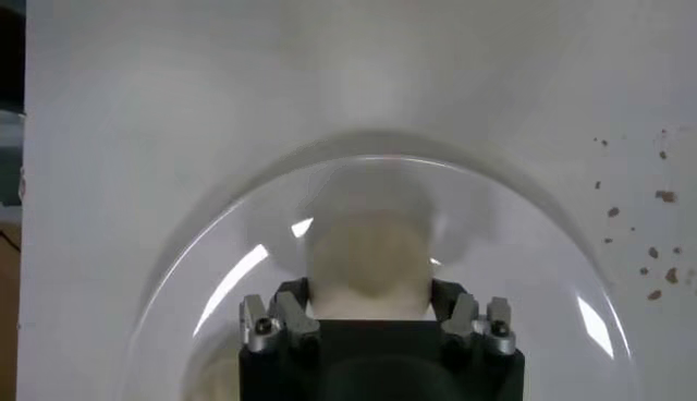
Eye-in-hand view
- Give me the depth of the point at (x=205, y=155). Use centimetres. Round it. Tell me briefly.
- Roughly 24 cm.
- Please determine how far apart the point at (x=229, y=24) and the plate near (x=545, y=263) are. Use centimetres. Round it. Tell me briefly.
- Best guess: 27 cm.
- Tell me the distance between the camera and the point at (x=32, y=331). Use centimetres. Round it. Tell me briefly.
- Roughly 23 cm.
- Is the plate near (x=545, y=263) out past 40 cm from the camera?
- no
